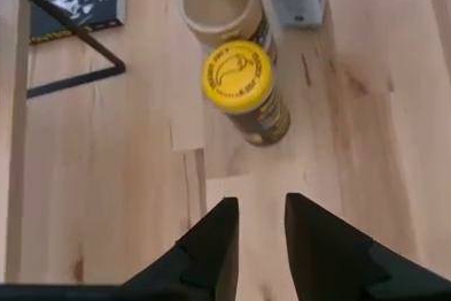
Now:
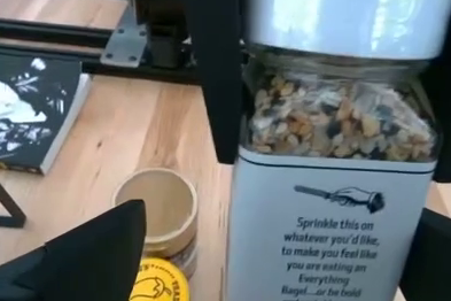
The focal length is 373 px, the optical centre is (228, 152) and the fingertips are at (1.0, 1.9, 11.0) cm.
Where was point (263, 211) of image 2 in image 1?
out of view
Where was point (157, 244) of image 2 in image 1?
[230, 30]
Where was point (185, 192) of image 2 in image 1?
out of view
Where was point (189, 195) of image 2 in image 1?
out of view
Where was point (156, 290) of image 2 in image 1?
[240, 63]
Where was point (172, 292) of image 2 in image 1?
[254, 61]
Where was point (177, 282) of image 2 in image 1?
[256, 53]
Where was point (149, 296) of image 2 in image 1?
[236, 70]
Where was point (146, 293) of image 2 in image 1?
[232, 68]
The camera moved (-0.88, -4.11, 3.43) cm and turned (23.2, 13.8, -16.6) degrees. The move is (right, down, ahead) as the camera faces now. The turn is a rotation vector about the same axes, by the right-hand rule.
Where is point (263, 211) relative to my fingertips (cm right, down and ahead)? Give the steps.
Same point in image 1: out of view, so can't triangulate
Estimated depth ~ 7.8 cm
Right of the camera = (x - centre x) * depth / focal length = (263 - 228) * 7.8 / 373 = 0.7 cm
Down from the camera = (y - centre y) * depth / focal length = (211 - 152) * 7.8 / 373 = 1.2 cm
Offset = (right, down, depth) - fingertips = (0.7, 1.2, 7.8) - (1.0, 1.9, 11.0) = (-0.3, -0.7, -3.2) cm
Would closing now pinch that exact spot? maybe
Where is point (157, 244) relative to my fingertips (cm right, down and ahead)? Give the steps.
Same point in image 1: (230, 30)
Lens distortion: small
With the camera's turn undone = (230, 30) rotated by (-23.2, -13.8, 16.6) degrees = (153, 175)
Disparity in y = 175 - 244 = -69 px
Pixels from centre = 175 - 152 = 23 px
Depth = (focal length * move down - pixels from centre * move ahead) / disparity = (373 * (-4.11) - 23 * 3.43) / (-69) = (-1533.03 - 78.89) / (-69) = -1611.92 / (-69) = 23.4 cm
Right of the camera = (x - centre x) * depth / focal length = (157 - 228) * 23.4 / 373 = -4.5 cm
Down from the camera = (y - centre y) * depth / focal length = (244 - 152) * 23.4 / 373 = 5.8 cm
Offset = (right, down, depth) - fingertips = (-4.5, 5.8, 23.4) - (1.0, 1.9, 11.0) = (-5.5, 3.9, 12.4) cm
Would closing now pinch that exact spot? no
